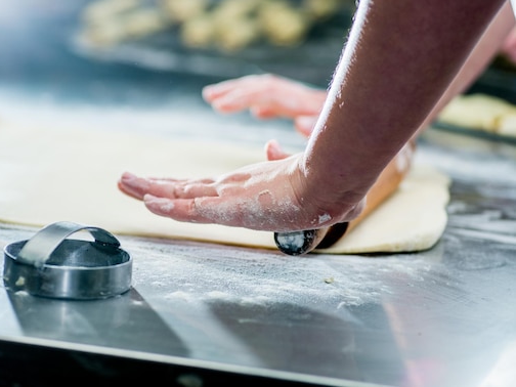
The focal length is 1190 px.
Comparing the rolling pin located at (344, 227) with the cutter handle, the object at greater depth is the rolling pin.
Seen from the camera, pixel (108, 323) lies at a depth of 82.7 cm.
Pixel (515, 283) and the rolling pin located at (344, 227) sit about 14.7 cm from each other.
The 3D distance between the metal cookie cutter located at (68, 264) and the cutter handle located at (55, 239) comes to 4.9 cm.
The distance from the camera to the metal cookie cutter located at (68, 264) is 89.8 cm.
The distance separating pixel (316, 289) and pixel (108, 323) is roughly 18.3 cm.
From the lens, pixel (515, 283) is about 97.6 cm away.
